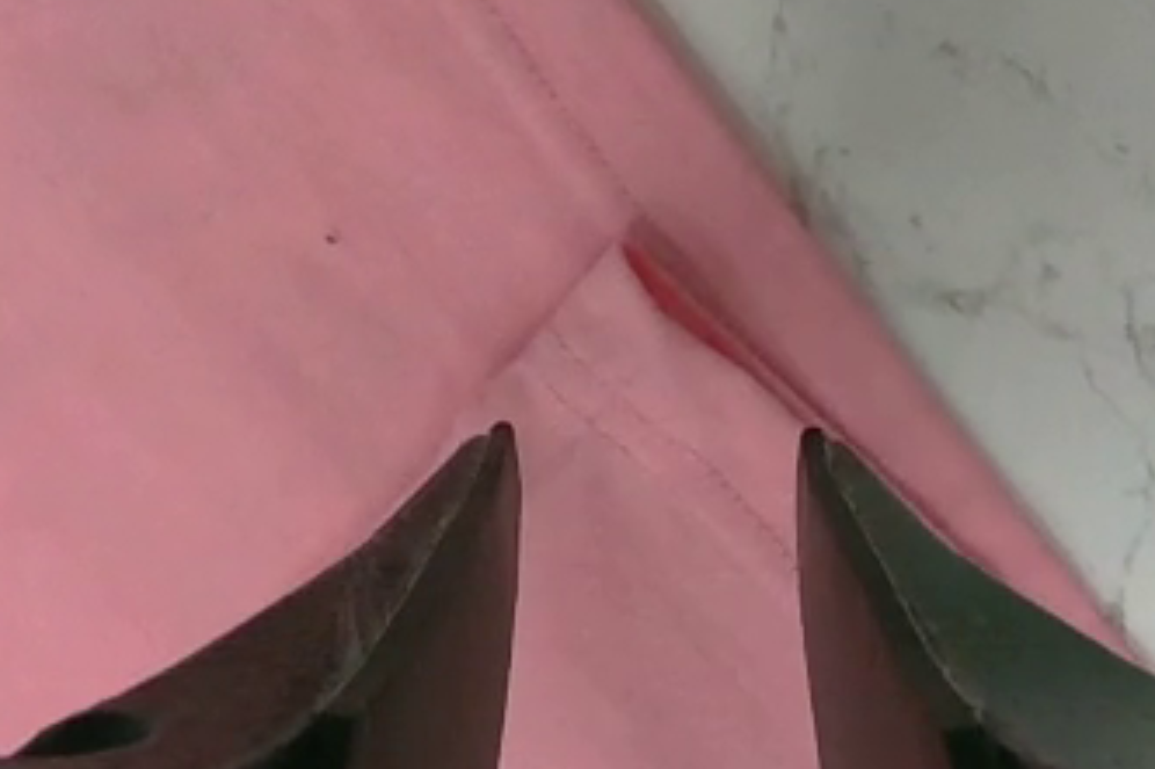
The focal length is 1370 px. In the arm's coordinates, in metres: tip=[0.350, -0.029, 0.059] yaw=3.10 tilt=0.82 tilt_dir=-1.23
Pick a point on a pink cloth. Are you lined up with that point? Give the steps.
Pink cloth: at (116, 123)
Spot straight below the gripper: (776, 394)
Offset right in the image ≈ -0.113 m
Offset up in the image ≈ 0.037 m
Image right, in the arm's axes = (cos(yaw), sin(yaw)) = (cos(3.10), sin(3.10)) = (-0.999, 0.042)
Image up, in the arm's axes = (-sin(yaw), cos(yaw)) = (-0.042, -0.999)
Move = offset right × image right + offset up × image up = -0.113 × (-0.999, 0.042) + 0.037 × (-0.042, -0.999) = (0.111, -0.042) m
Goal = tip + move = (0.350, -0.029) + (0.111, -0.042) = (0.461, -0.071) m
Distance to move = √(0.111² + (-0.042)²) = 0.119 m
Lined up (within 0.02 m)? 0.119 ≥ 0.02, so no
